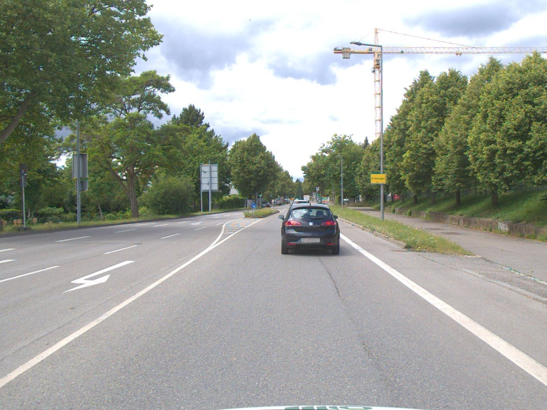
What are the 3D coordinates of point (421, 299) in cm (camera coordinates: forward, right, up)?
(872, 237, -145)

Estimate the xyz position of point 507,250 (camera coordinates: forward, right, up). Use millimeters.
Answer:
(19074, 8240, -1548)

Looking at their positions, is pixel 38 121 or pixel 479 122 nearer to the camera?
pixel 479 122

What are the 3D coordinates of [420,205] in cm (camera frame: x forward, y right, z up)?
(5778, 1555, -9)

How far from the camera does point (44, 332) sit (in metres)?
6.64

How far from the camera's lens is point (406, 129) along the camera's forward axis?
177 ft

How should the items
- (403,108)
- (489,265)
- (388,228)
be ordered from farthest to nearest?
(403,108) > (388,228) > (489,265)

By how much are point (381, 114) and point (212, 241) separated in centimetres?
1624

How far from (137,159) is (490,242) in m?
27.2

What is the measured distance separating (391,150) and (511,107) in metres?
27.0

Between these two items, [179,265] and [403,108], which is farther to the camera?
[403,108]

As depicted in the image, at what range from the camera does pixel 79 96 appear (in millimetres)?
29316

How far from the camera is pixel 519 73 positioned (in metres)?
26.2

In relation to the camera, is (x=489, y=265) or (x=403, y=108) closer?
(x=489, y=265)

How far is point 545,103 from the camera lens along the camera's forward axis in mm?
24438

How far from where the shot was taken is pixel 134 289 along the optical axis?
9762 mm

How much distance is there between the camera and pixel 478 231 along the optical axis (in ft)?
102

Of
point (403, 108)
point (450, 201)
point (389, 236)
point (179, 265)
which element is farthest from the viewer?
point (403, 108)

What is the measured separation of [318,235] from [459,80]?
33.6 metres

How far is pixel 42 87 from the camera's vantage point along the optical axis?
23.8 metres

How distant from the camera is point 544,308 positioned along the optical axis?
7978 millimetres

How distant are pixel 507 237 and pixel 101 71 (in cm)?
2143

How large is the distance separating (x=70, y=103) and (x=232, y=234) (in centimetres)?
1105
